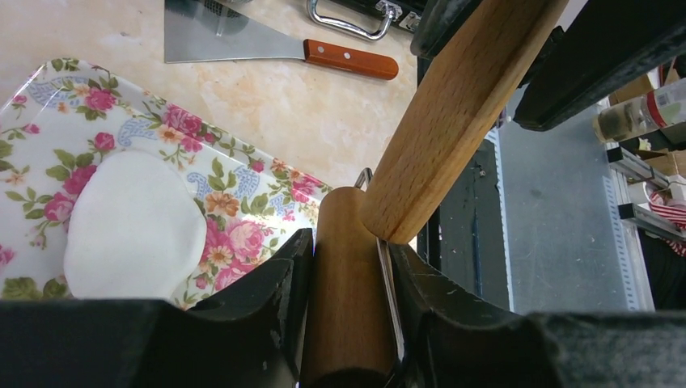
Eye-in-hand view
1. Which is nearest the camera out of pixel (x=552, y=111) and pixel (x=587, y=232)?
Pixel (x=552, y=111) sits closer.
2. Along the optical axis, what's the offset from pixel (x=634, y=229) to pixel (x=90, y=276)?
Approximately -514mm.
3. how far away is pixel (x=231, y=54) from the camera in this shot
Maybe 311mm.
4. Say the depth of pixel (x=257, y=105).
Estimated at 314mm.
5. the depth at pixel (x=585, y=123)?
It's 713mm away.
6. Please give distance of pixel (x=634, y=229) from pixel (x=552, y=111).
Roughly 850mm in a straight line.
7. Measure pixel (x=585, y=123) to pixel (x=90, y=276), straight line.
The distance is about 840mm.
